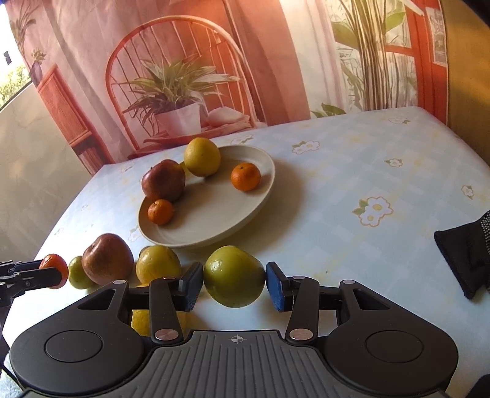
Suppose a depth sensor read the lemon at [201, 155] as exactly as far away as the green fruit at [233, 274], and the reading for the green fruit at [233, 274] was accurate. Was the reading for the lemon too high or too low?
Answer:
too low
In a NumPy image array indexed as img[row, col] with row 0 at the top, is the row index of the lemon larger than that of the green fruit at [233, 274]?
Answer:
no
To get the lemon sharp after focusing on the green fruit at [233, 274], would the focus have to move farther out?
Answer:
yes
